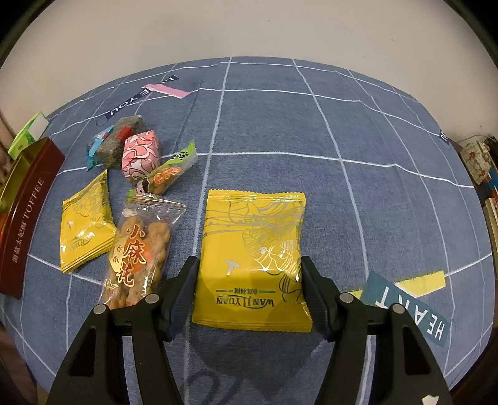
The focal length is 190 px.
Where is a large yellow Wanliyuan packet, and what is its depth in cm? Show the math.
Location: (252, 237)
Endpoints: (200, 259), (300, 262)
Size in the image = √((300 - 200)² + (262 - 259)²) = 100 px
Physical size ≈ 6.0 cm
Distance = focal length · physical size / size in the image = 190 · 6.0 / 100 = 11.4 cm
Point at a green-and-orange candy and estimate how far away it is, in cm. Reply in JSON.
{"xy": [168, 171], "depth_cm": 13.1}
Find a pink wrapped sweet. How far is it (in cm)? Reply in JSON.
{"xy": [140, 154], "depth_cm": 14.0}
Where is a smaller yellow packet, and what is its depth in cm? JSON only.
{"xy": [84, 231], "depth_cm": 11.6}
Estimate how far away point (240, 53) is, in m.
0.297
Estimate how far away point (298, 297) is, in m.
0.100
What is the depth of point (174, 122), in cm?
19.5
